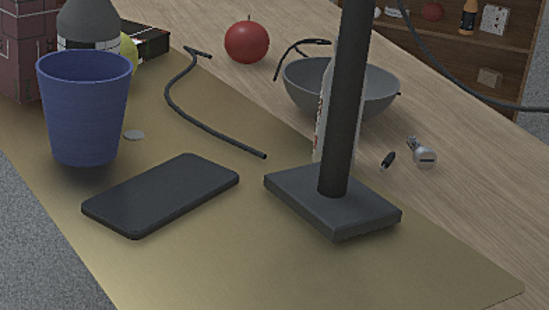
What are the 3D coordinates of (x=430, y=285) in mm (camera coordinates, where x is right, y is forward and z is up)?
(122, 616, -102)

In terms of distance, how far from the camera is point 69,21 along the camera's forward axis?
0.750 meters

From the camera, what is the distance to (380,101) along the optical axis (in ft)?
2.747

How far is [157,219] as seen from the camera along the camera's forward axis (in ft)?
2.106

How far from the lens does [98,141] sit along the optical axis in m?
0.715

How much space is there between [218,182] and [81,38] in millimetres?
204

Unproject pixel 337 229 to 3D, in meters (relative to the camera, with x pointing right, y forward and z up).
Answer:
(0.052, 0.649, -0.062)

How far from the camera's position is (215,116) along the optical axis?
2.825 feet

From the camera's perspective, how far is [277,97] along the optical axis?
93.3cm

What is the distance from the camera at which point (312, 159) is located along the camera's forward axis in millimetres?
789

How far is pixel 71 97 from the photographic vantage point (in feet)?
2.232

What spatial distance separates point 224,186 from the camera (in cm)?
70.7

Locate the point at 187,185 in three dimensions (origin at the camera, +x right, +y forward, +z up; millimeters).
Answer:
(-79, 700, -27)
